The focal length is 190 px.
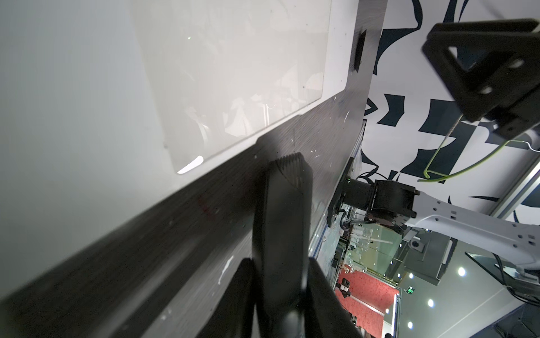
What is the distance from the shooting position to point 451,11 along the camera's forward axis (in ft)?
1.488

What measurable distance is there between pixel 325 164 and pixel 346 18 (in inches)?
6.61

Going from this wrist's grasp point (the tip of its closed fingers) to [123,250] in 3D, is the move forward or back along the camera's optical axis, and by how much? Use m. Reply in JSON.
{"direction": "back", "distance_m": 0.038}

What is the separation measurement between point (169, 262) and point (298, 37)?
0.376 feet

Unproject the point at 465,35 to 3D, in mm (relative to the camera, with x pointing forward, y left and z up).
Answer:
(151, -153, 95)

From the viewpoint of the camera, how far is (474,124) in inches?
21.03

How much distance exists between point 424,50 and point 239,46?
19.1 centimetres

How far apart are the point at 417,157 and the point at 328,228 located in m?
0.441

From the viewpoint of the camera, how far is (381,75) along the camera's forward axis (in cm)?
59.2

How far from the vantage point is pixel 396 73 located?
1.867 ft

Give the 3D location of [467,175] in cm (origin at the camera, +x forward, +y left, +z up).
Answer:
(60.4, -61.5, -4.0)

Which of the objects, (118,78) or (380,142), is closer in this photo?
(118,78)

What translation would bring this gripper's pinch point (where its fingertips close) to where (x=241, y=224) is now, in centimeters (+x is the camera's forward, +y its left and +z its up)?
(1.9, 2.0, 1.6)

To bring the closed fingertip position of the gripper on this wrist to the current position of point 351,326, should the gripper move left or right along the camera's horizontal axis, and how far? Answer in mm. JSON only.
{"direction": "right", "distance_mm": 23}

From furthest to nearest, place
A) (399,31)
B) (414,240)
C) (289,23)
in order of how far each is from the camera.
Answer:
1. (414,240)
2. (399,31)
3. (289,23)

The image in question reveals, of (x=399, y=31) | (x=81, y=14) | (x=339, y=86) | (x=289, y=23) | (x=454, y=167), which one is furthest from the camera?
(x=454, y=167)

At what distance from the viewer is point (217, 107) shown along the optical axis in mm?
65

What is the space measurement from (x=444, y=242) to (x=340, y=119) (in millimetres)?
702

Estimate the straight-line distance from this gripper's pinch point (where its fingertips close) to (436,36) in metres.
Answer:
0.215

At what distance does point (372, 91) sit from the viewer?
627 mm

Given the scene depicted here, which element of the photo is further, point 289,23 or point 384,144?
point 384,144

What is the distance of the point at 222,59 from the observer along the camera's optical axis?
0.202 feet

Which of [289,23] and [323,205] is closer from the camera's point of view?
[289,23]

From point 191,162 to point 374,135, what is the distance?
747 millimetres

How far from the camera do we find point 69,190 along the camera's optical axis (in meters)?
0.039

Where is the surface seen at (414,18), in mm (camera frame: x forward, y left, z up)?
(492, -364, 352)

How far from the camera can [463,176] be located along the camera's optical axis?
2.003 ft
